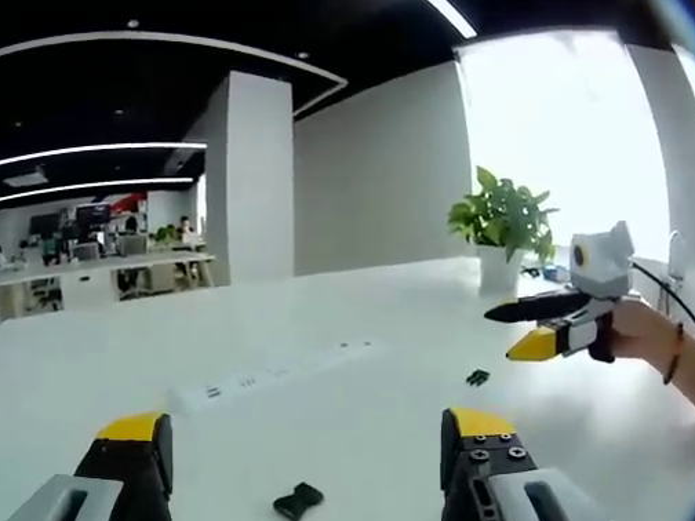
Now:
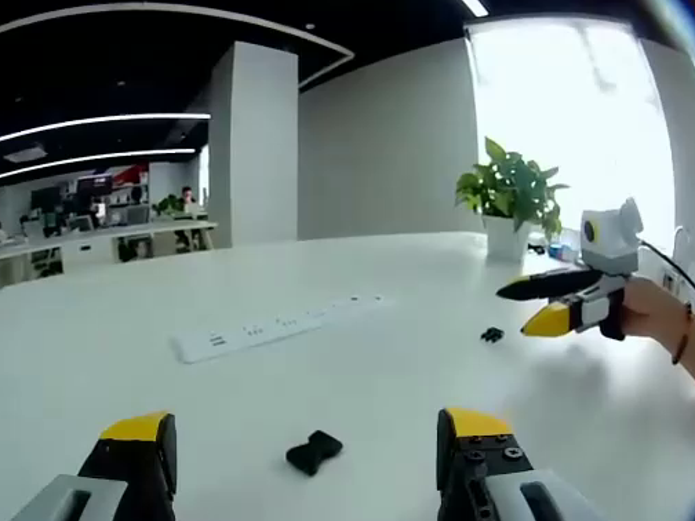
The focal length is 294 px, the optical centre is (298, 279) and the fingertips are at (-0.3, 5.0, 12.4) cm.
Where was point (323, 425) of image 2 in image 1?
[307, 478]
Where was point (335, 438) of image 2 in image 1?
[317, 490]
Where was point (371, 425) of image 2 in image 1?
[354, 474]
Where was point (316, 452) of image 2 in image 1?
[299, 503]
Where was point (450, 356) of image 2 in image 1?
[437, 394]
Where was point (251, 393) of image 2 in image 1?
[243, 445]
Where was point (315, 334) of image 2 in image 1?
[306, 382]
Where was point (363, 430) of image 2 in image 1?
[349, 478]
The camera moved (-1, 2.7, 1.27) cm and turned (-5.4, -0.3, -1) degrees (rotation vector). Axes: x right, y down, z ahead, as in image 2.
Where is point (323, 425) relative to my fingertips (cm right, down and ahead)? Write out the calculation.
Same point in image 1: (307, 478)
Lens distortion: noticeable, but triangulation still works here
With the camera's turn undone = (307, 478) rotated by (5.4, 0.3, 1) degrees = (305, 440)
Shift in x = 305 − 323 = -18 px
Pixels from centre = 305 − 298 = 7 px
Depth = (focal length × move right − pixels from centre × move ahead) / shift = (294 × (-1) − 7 × 1.27) / (-18) = (-294 − 8.89) / (-18) = -302.89 / (-18) = 16.8 cm
Right of the camera ≈ 1.6 cm
Down from the camera ≈ 9.2 cm
Offset = (right, down, depth) − fingertips = (1.6, 9.2, 16.8) − (-0.3, 5.0, 12.4) = (1.9, 4.2, 4.4) cm
Between the fingers? no
